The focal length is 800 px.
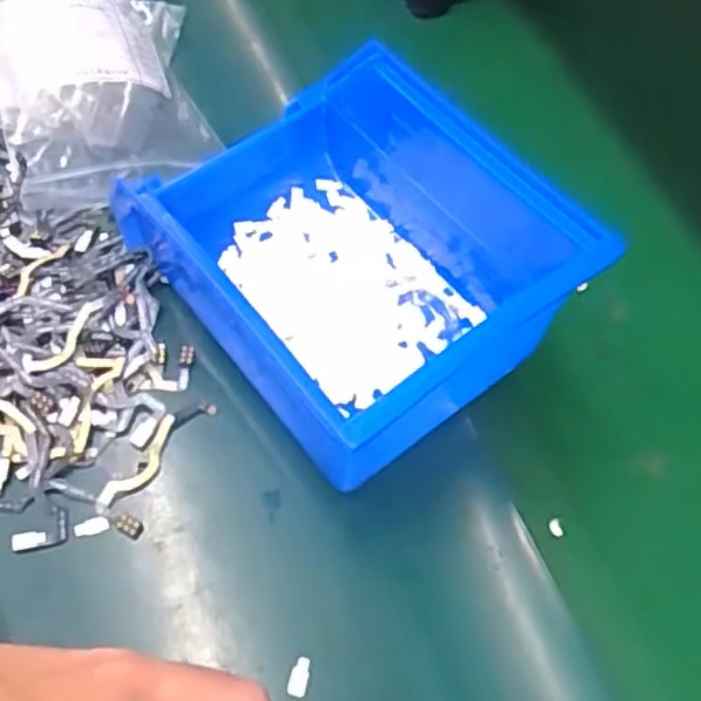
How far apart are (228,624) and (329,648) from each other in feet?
0.105

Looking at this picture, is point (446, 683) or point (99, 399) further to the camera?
point (99, 399)

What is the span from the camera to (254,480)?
0.916 feet

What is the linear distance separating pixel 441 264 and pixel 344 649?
0.487ft

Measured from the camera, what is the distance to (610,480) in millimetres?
299

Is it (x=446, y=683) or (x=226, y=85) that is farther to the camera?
(x=226, y=85)

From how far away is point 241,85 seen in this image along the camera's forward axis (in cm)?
38.3

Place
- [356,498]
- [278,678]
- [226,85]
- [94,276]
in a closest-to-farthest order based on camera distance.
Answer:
[278,678], [356,498], [94,276], [226,85]

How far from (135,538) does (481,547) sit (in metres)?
0.114

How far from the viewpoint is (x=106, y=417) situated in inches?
11.20

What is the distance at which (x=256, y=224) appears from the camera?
0.323m

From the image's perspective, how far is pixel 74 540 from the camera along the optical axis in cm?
26.5

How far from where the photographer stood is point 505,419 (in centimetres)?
29.6

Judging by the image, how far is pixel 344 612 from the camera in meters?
0.260

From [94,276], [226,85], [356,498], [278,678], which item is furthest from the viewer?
[226,85]

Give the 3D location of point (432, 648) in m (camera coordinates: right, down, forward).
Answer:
(0.024, 0.091, 0.255)

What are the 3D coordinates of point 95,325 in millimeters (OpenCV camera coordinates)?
(-97, -10, 297)

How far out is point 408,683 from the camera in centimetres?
25.1

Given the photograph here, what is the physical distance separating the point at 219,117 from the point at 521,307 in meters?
0.212

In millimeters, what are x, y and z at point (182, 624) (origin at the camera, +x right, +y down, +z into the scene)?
(-53, 86, 255)

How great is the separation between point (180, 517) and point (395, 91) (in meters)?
0.168

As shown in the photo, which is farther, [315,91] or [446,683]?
[315,91]

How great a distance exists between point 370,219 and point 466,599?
151 mm
